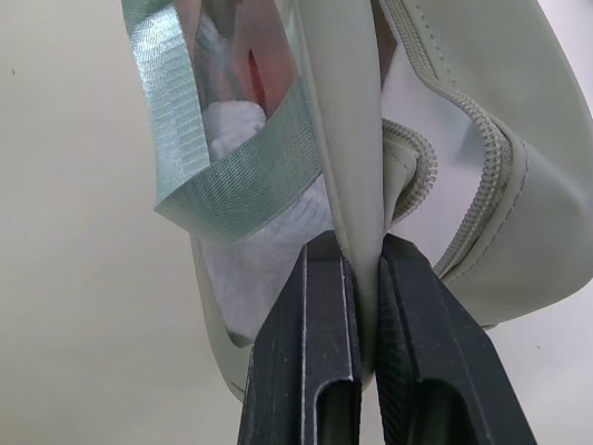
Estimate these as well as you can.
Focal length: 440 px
the point at <288, 309>–the point at <443, 108> distance (centimeters) = 6.2
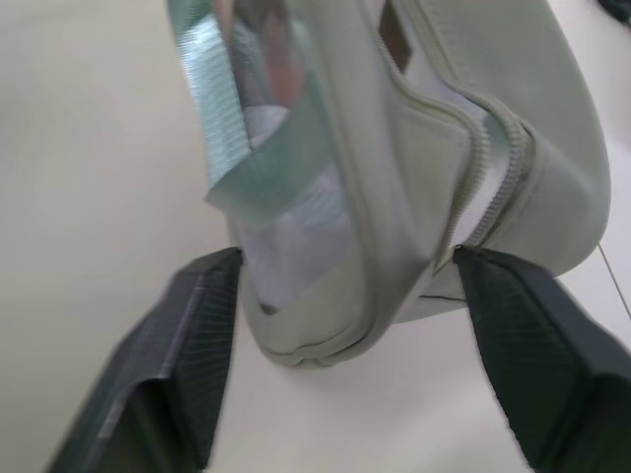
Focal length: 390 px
the point at <206, 422>–the point at <611, 350> distance (centimeters) = 6.7
